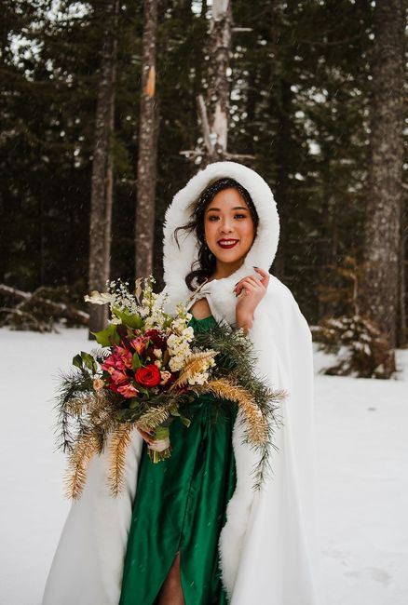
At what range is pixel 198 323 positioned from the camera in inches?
112

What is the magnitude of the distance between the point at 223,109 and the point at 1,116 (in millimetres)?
11373

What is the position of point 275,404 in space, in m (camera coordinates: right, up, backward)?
(0.30, -0.43, -2.64)

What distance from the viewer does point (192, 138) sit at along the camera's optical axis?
19516mm

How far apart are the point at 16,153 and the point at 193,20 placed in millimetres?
9866

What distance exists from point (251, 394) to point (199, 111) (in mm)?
8252

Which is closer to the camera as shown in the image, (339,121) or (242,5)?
(242,5)

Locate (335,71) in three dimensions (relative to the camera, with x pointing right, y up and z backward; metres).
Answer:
(3.96, 6.95, -18.97)

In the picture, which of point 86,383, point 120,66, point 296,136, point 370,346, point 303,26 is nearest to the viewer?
point 86,383

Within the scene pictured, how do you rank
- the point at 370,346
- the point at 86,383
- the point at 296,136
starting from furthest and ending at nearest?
the point at 296,136
the point at 370,346
the point at 86,383

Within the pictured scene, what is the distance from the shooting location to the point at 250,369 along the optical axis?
8.21ft

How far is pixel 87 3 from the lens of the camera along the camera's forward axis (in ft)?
51.9

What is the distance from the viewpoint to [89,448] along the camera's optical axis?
250cm

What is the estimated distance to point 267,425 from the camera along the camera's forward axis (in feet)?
7.97

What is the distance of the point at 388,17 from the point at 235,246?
10702 millimetres

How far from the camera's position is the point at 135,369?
2318 mm

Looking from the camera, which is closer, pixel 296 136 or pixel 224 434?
pixel 224 434

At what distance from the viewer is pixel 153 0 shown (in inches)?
524

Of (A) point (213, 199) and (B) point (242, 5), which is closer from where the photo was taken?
(A) point (213, 199)

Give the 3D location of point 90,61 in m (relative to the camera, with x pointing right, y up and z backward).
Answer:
(-3.30, 7.03, -18.44)

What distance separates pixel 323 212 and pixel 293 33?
11.4m

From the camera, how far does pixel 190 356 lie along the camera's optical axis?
7.64ft

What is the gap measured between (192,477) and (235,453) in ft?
0.73
